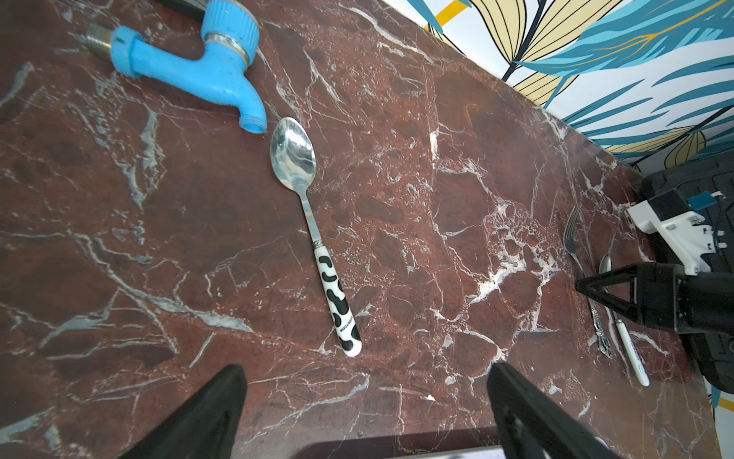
Right or left: which way to slide the gripper toward the cow-patterned spoon at (291, 148)? left
How far does the TCP still need to travel forward to reach the level of the blue tap at (210, 77)? 5.8 inches
Tool frame: the cow-patterned spoon at (291, 148)'s up/down offset from the tool axis? up by 1.9 inches
How far sideways must you move the gripper to be aligned with the black-and-white handle at (345, 326)? left by 0.6 inches
lateral offset of the blue tap at (210, 77) from the gripper fingers? left by 4.4 inches
Measured only along the gripper's pointing direction, how far away from the fingertips is the cow-patterned spoon at (291, 148)? 5.6 inches
What's the depth to the black-and-white handle at (345, 326)? 7.7 inches
